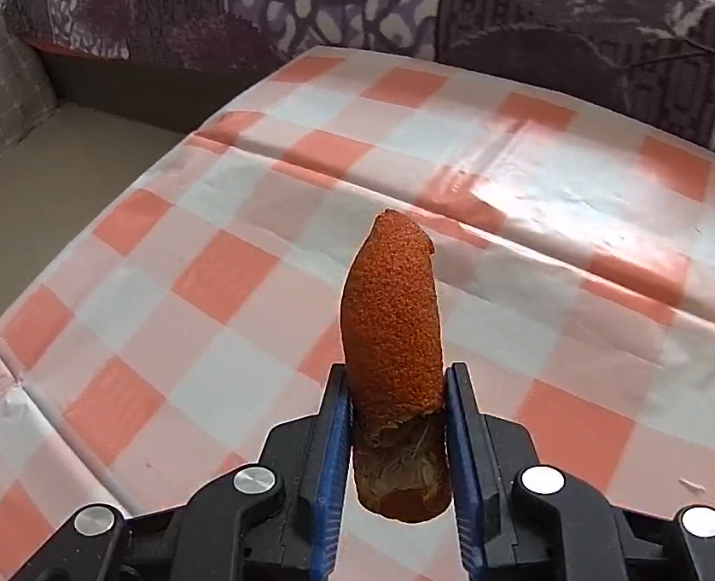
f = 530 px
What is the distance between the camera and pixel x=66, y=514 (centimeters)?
25.3 cm
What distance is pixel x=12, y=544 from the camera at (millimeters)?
244 mm
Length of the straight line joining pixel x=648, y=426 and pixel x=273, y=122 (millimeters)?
348 mm
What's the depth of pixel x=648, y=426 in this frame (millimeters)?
222 mm
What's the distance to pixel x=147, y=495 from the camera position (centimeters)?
25.4 cm
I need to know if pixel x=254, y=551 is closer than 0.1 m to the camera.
yes
